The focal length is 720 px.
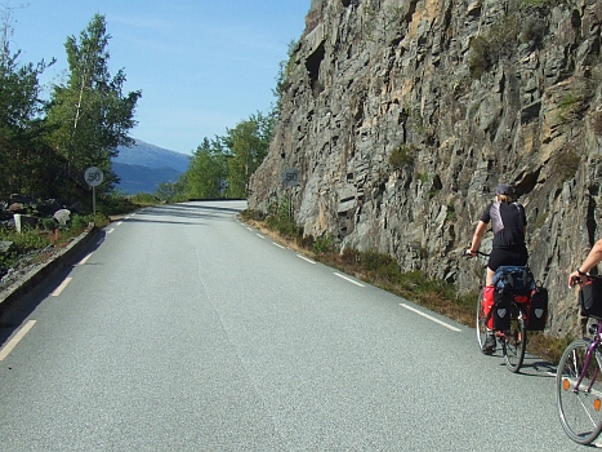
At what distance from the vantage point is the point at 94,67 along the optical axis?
200 ft

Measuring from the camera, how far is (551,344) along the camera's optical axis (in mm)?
8477

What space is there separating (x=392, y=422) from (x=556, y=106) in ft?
29.5

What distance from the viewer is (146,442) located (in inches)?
213

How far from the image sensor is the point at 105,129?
6239 centimetres

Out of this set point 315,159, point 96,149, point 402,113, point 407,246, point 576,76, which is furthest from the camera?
point 96,149

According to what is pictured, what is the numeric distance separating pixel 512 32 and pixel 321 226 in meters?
12.0

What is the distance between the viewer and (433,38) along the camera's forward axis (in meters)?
20.6

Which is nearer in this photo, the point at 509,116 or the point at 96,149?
the point at 509,116

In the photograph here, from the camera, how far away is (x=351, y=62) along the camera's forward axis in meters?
31.0

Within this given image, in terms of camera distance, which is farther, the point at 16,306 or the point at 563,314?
the point at 16,306

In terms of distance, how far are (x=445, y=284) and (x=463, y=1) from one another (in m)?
8.79

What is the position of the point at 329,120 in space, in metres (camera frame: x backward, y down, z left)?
(-32.55, -4.73, -1.29)

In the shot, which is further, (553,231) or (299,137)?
(299,137)

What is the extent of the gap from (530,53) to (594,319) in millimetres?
10202

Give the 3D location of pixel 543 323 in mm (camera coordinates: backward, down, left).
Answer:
(-7448, 1025, -2550)

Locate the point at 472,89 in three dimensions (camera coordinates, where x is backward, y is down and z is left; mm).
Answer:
(-16782, -3205, -4039)

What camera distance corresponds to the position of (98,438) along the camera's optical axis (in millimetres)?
5506

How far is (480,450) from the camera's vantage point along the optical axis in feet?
16.6

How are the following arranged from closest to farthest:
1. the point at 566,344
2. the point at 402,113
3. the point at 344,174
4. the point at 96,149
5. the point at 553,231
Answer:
the point at 566,344 → the point at 553,231 → the point at 402,113 → the point at 344,174 → the point at 96,149

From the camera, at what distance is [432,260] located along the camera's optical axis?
50.8 ft

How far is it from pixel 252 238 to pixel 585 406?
22637 millimetres

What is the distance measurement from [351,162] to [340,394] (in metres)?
19.7
